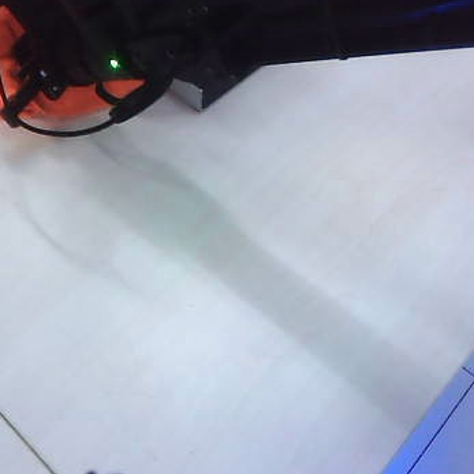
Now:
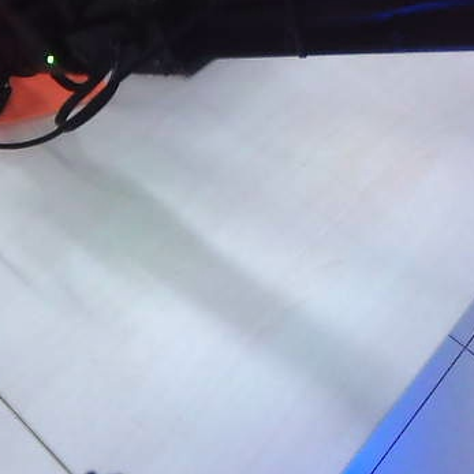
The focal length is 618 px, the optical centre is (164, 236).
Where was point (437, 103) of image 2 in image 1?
[443, 136]
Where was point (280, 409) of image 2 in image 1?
[292, 441]
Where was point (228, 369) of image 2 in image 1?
[239, 401]
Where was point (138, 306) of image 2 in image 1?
[150, 338]
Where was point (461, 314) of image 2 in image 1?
[470, 347]
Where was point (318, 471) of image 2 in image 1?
out of view
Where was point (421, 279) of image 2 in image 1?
[430, 311]
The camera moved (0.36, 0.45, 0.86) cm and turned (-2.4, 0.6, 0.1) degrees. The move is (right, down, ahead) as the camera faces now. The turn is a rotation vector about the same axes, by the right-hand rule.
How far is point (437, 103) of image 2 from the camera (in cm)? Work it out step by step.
Same point in image 1: (443, 136)
Lens distortion: small
With the camera's turn undone = (443, 136) rotated by (2.4, -0.6, -0.1) degrees = (437, 109)
Disparity in y = 109 - 103 = 6 px, too small to triangulate
Estimated depth ≈ 60.4 cm
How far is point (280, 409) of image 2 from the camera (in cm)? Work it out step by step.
Same point in image 1: (292, 441)
Lens distortion: small
With the camera's turn undone = (292, 441) rotated by (2.4, -0.6, -0.1) degrees = (284, 412)
Disparity in x = 284 - 280 = 4 px, too small to triangulate
Estimated depth ≈ 45.3 cm
